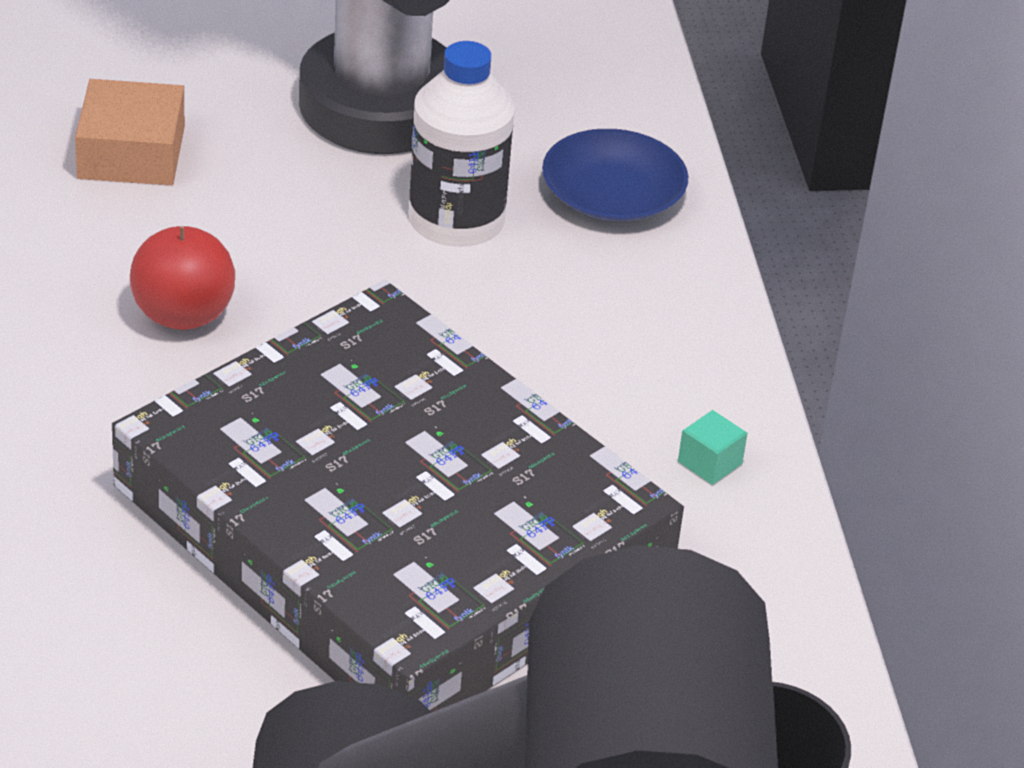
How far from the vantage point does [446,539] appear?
154.8cm

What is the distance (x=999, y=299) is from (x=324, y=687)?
93.2 cm

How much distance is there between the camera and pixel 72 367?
1712 mm

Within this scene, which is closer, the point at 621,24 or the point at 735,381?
the point at 735,381

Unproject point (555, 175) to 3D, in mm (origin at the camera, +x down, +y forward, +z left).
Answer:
(-142, 1875, -30)

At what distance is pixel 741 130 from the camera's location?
315.2cm

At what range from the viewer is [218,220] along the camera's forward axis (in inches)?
72.07

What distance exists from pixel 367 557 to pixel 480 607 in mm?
72

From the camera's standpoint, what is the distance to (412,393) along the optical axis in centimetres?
163.8

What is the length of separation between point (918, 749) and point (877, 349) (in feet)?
1.189

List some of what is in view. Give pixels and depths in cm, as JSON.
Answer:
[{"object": "bottle", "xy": [461, 151], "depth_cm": 177.5}, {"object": "bowl", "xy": [615, 174], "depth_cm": 189.2}]

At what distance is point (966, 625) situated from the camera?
2.280m

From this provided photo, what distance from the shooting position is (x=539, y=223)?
1852 mm

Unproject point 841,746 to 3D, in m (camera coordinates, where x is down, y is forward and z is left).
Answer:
(0.184, 1.402, -0.167)

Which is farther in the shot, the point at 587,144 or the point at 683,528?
the point at 587,144

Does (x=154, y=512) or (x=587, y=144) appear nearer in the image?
(x=154, y=512)

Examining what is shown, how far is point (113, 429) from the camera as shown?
63.13 inches

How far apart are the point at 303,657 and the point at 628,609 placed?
0.476 meters
